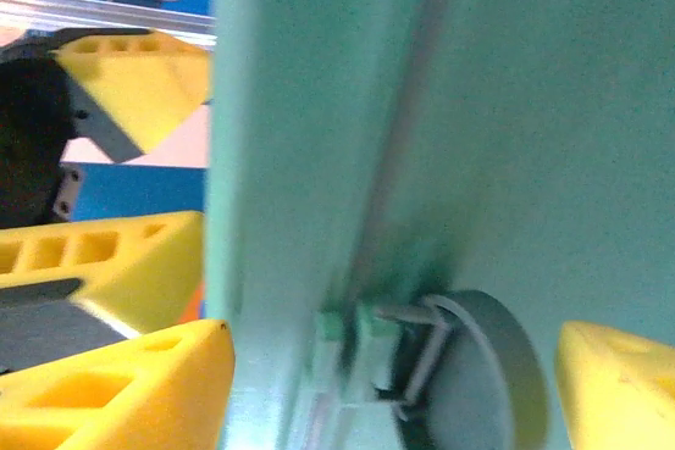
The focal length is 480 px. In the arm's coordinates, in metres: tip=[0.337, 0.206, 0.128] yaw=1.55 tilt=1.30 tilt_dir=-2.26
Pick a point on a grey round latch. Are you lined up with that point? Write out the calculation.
Grey round latch: at (468, 395)
Spot straight below the gripper: (395, 344)
Offset right in the image ~ 0.002 m
Offset up in the image ~ -0.010 m
Image right, in the arm's axes = (cos(yaw), sin(yaw)) = (cos(1.55), sin(1.55)) = (0.021, 1.000)
Image up, in the arm's axes = (-sin(yaw), cos(yaw)) = (-1.000, 0.021)
Move = offset right * image right + offset up * image up = 0.002 * (0.021, 1.000) + (-0.010) * (-1.000, 0.021) = (0.010, 0.002) m
Target = tip + move = (0.337, 0.206) + (0.010, 0.002) = (0.347, 0.208) m
Distance to move = sqrt(0.010**2 + 0.002**2) = 0.010 m
Lined up (within 0.02 m)? 0.010 < 0.02, so yes
